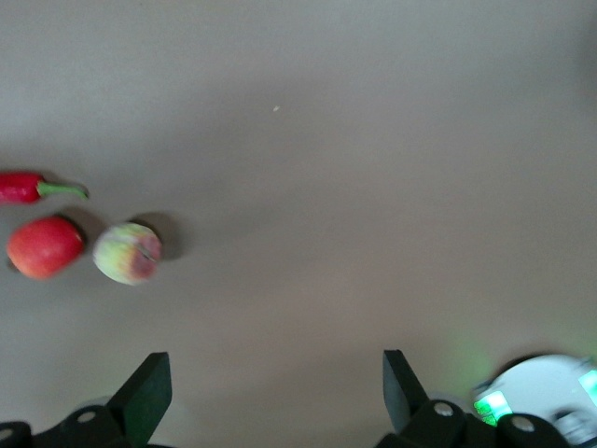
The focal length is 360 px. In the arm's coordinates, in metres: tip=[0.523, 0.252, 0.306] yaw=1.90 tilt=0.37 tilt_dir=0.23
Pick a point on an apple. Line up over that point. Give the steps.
Apple: at (48, 243)
Where the gripper would land: (298, 155)
Error right in the picture ≈ -0.298 m
Error up in the picture ≈ -0.089 m
Picture right, in the arm's axes = (cos(yaw), sin(yaw)) = (cos(1.90), sin(1.90)) = (-0.323, 0.946)
Picture up, in the arm's axes = (-sin(yaw), cos(yaw)) = (-0.946, -0.323)
Move = error right · picture right + error up · picture up = -0.298 · (-0.323, 0.946) + (-0.089) · (-0.946, -0.323) = (0.180, -0.253) m
New position = tip + move = (0.523, 0.252) + (0.180, -0.253) = (0.703, -0.001) m
Distance to move = √(0.180² + (-0.253)²) = 0.310 m
Lined up already (within 0.02 m)? 0.310 ≥ 0.02, so no
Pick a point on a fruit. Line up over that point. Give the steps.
Fruit: at (127, 251)
Where the gripper would land: (298, 155)
Error right in the picture ≈ -0.207 m
Error up in the picture ≈ -0.102 m
Picture right, in the arm's axes = (cos(yaw), sin(yaw)) = (cos(1.90), sin(1.90)) = (-0.323, 0.946)
Picture up, in the arm's axes = (-sin(yaw), cos(yaw)) = (-0.946, -0.323)
Move = error right · picture right + error up · picture up = -0.207 · (-0.323, 0.946) + (-0.102) · (-0.946, -0.323) = (0.163, -0.163) m
New position = tip + move = (0.523, 0.252) + (0.163, -0.163) = (0.686, 0.089) m
Distance to move = √(0.163² + (-0.163)²) = 0.231 m
Lined up already (within 0.02 m)? 0.231 ≥ 0.02, so no
